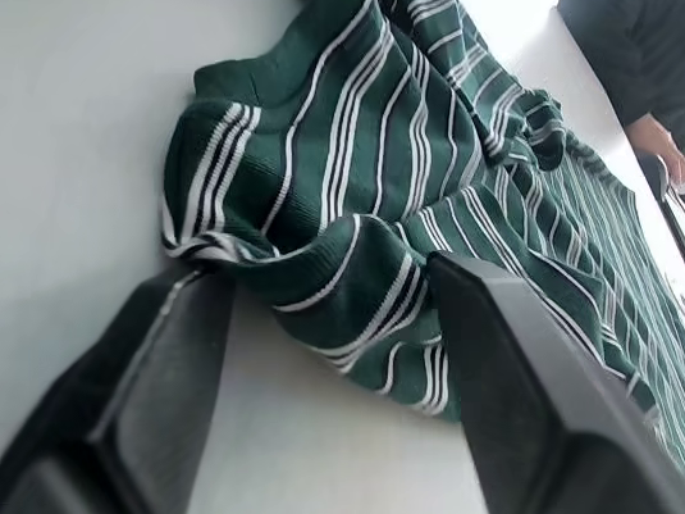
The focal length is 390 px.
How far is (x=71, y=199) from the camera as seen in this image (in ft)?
0.277

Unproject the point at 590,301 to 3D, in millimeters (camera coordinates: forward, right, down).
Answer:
(197, 121, 22)

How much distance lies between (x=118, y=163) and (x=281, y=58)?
7.4cm

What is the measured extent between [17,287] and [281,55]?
0.363 feet

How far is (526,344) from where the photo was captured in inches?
2.46

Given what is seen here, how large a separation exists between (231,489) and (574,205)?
30.7cm

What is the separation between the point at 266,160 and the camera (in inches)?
4.10

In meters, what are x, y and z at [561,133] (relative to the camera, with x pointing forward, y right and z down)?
(0.302, 0.164, -0.093)

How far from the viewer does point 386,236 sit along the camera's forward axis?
9.4 centimetres

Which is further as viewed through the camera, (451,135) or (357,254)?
(451,135)

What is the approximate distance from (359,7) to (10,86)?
0.127 m

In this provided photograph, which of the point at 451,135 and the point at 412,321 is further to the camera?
the point at 451,135

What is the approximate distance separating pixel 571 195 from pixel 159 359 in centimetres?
32.5

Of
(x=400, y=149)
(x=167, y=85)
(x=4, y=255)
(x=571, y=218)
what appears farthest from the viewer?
(x=571, y=218)

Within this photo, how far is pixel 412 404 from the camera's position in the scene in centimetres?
12.1

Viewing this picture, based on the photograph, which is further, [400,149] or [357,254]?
[400,149]

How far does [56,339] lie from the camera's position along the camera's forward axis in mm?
75

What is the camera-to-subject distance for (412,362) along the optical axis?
0.374 ft

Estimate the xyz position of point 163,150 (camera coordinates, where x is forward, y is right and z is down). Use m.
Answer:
(0.100, -0.047, -0.028)

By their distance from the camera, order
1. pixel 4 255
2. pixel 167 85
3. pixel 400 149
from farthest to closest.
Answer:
pixel 400 149 > pixel 167 85 > pixel 4 255

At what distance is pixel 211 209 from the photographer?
0.094m

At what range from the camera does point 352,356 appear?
3.90 inches

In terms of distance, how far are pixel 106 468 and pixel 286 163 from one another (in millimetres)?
82
